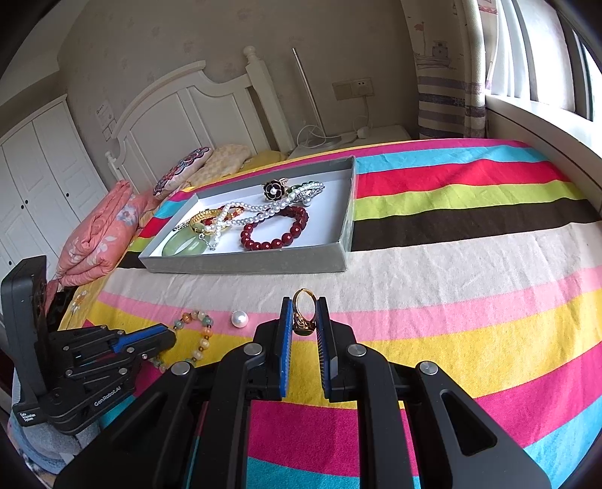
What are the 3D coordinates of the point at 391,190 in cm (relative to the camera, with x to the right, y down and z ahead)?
(10.4, -6.8, 25.3)

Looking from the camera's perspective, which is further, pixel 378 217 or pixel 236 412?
pixel 378 217

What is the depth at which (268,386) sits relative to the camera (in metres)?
0.061

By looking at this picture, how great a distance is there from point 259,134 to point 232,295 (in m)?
1.053

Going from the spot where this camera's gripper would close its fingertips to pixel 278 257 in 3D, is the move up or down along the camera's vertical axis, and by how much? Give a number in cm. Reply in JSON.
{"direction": "up", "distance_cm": 2.9}

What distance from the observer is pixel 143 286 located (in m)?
0.275

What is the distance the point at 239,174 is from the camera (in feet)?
1.574

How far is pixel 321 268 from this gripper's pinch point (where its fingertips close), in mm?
64

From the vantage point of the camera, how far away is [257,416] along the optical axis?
118mm

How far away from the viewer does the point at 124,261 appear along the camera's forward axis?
14.57 inches

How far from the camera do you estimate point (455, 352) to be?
0.109 meters

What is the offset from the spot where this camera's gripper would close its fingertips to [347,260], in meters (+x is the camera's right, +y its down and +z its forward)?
(0.034, -0.028, 0.054)

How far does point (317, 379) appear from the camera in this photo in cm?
12.9

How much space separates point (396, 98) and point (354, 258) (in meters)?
0.987

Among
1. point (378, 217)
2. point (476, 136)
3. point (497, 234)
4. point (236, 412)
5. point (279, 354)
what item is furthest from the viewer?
point (476, 136)

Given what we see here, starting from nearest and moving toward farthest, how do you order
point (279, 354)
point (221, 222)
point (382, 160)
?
point (279, 354) → point (221, 222) → point (382, 160)

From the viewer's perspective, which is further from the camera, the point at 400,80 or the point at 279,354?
the point at 400,80

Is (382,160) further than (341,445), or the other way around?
(382,160)

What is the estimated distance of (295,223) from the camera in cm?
24.2

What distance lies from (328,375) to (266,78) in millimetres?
1127

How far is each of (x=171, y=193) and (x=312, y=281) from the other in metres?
1.012

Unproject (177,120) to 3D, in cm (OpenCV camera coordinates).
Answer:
(-71.9, -74.1, 104.2)

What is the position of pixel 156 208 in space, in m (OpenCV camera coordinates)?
(-0.711, -0.195, 0.958)

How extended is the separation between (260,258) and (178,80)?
4.242 feet

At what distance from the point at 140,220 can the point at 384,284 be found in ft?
4.104

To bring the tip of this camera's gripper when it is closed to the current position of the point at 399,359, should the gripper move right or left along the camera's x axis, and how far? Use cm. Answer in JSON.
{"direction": "right", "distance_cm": 5.8}

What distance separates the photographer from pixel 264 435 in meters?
0.107
